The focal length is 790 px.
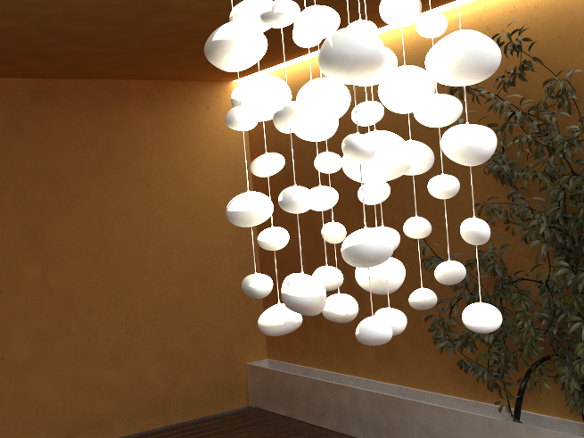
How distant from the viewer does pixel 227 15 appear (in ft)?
15.9

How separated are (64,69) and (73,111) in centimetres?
50

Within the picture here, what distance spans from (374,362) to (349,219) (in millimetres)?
1138

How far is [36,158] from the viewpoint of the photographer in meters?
6.21

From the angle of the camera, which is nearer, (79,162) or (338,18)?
(338,18)

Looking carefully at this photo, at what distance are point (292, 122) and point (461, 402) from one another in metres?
4.17

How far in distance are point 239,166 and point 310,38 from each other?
5.42m

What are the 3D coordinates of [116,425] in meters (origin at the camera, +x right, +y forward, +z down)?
(-1.47, 6.51, 1.73)

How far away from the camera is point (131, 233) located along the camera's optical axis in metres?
6.66

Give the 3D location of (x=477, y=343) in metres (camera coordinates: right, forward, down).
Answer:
(1.23, 5.31, 0.83)

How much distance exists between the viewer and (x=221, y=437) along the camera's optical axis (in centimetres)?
626

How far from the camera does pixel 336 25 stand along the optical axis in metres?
2.18

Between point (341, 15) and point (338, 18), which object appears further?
point (341, 15)

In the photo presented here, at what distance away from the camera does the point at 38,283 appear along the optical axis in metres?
6.17

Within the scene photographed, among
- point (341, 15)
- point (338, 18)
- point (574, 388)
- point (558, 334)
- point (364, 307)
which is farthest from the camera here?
point (364, 307)

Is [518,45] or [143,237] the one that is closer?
[518,45]

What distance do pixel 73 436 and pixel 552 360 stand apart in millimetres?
3756

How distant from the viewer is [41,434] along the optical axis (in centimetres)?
613

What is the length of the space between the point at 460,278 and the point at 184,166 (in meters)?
5.24

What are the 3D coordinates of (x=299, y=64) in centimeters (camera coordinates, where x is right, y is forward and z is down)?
(6, 666, -128)

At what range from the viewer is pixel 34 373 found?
6123mm

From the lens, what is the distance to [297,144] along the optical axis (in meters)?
6.77

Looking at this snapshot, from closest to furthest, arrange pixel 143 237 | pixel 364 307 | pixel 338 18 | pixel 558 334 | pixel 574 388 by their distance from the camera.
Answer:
pixel 338 18, pixel 574 388, pixel 558 334, pixel 364 307, pixel 143 237
